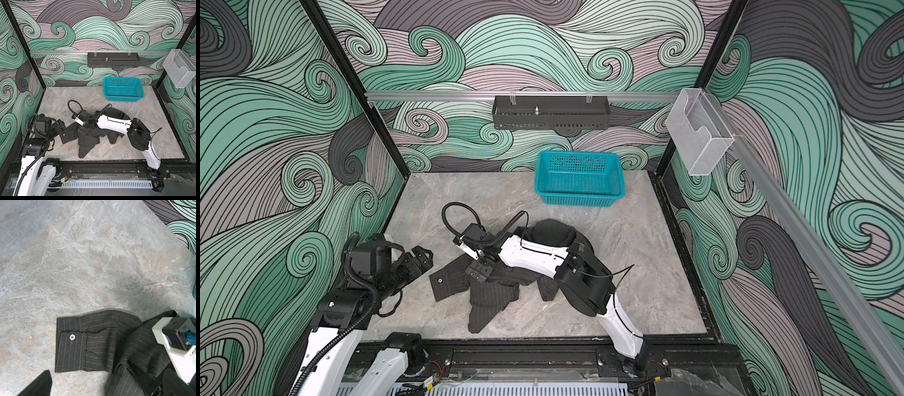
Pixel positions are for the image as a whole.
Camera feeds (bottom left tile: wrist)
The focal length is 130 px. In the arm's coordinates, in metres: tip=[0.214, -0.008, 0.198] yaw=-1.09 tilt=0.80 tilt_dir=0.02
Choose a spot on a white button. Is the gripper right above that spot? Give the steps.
White button: pixel (73, 337)
Spot straight below the gripper: (67, 349)
Offset right in the image: about 0.009 m
Offset up in the image: about 0.024 m
Image right, in the arm's axes = (cos(yaw), sin(yaw)) = (cos(-1.09), sin(-1.09)) = (0.462, -0.887)
Image up, in the arm's axes = (-sin(yaw), cos(yaw)) = (0.887, 0.462)
Move = offset right * image right + offset up * image up = 0.009 * (0.462, -0.887) + 0.024 * (0.887, 0.462) = (0.025, 0.003) m
Goal = tip + move = (0.214, -0.008) + (0.025, 0.003) = (0.239, -0.005) m
Distance to move = sqrt(0.025^2 + 0.003^2) = 0.025 m
Lined up (within 0.02 m)? 0.025 >= 0.02, so no
